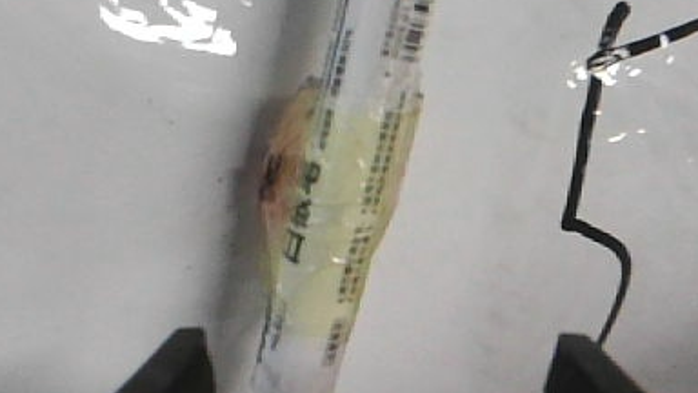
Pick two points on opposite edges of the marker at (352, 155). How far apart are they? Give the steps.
Physical span ≈ 2.3 cm
Endpoints: (279, 132), (402, 171)
Span in pixels = √((402 − 279)² + (171 − 132)²) = 129 px
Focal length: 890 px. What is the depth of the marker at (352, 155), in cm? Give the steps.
Distance = focal length × physical span / span in pixels = 890 × 2.3 / 129 = 15.9 cm
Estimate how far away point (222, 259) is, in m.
0.170
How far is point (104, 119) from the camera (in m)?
0.150
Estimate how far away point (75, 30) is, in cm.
14.3
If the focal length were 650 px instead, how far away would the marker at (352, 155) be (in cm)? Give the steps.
Distance = focal length × physical span / span in pixels = 650 × 2.3 / 129 = 11.6 cm
